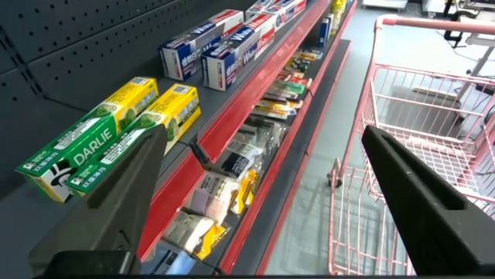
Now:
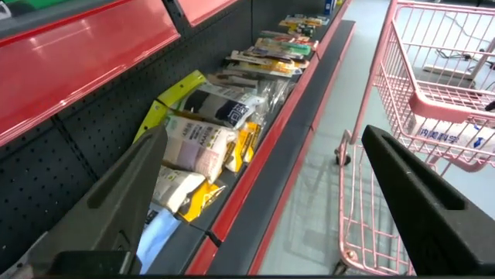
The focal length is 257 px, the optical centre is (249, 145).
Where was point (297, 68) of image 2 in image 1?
[292, 109]
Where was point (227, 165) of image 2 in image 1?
[232, 208]
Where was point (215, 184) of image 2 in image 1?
[222, 226]
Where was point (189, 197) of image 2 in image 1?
[201, 238]
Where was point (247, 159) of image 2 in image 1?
[248, 202]
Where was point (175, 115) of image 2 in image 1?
hidden
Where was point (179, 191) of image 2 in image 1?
[194, 235]
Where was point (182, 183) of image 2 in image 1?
[196, 228]
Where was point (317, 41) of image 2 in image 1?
[311, 79]
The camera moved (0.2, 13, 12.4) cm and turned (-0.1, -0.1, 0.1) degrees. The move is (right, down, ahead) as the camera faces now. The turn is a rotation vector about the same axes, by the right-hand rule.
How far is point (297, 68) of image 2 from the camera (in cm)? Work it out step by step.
In image 1: (292, 109)
Lens distortion: small
Corrected for the turn = (292, 109) rotated by (0.1, 0.1, -0.1) degrees = (292, 108)
Shift in y = 108 - 68 = 40 px
Pixels from centre = 108 - 145 = -37 px
Depth = (focal length · move down - pixels from centre · move ahead) / shift = (257 · 13 - (-37) · 12.4) / 40 = (3341 - (-458.8)) / 40 = 3799.8 / 40 = 95.0 cm
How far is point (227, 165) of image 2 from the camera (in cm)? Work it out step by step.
In image 1: (232, 208)
Lens distortion: small
Corrected for the turn = (232, 208) rotated by (0.1, 0.1, -0.1) degrees = (233, 208)
Shift in y = 208 - 165 = 43 px
Pixels from centre = 208 - 145 = 63 px
Depth = (focal length · move down - pixels from centre · move ahead) / shift = (257 · 13 - 63 · 12.4) / 43 = (3341 - 781.2) / 43 = 2559.8 / 43 = 59.5 cm
